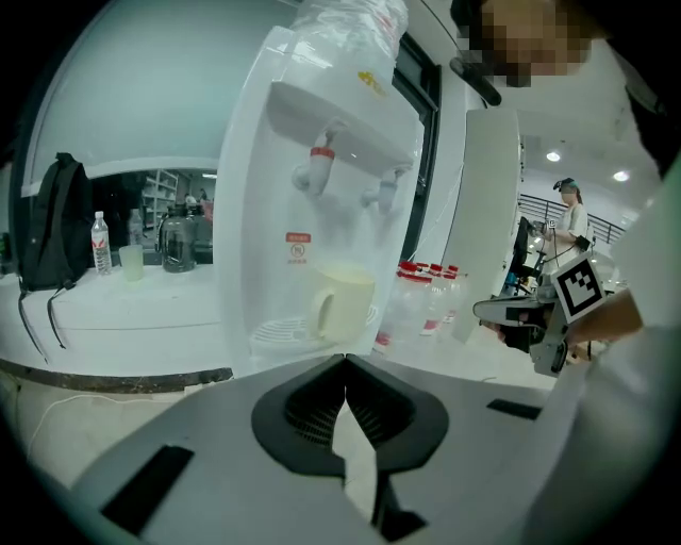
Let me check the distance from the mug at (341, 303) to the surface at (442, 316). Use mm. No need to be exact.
852 millimeters
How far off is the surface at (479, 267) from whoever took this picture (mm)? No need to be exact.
916 millimeters
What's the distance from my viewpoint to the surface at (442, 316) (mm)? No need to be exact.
792 millimeters
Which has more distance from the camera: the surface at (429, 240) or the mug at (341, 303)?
The surface at (429, 240)
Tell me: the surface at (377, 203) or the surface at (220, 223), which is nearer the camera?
The surface at (220, 223)
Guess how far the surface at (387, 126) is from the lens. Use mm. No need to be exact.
176 millimeters
